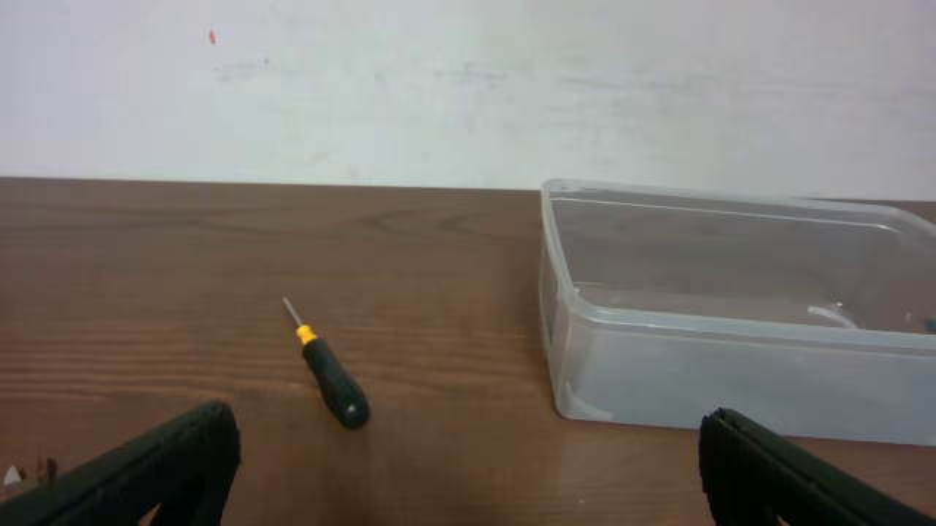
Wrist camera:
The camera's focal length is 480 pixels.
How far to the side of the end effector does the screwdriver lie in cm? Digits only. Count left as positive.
+7.9
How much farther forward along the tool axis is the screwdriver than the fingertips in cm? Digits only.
15.7
